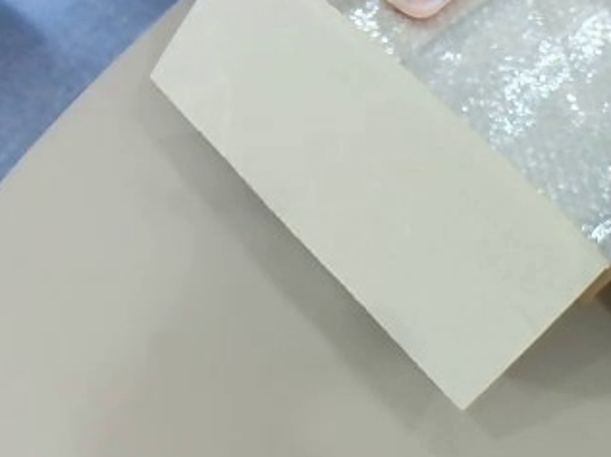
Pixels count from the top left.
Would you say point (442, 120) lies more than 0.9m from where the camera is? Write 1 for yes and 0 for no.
0
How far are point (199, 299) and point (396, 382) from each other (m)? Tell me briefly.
About 0.154m, straight-line.
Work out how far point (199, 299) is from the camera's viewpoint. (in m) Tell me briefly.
Estimated at 0.501m.
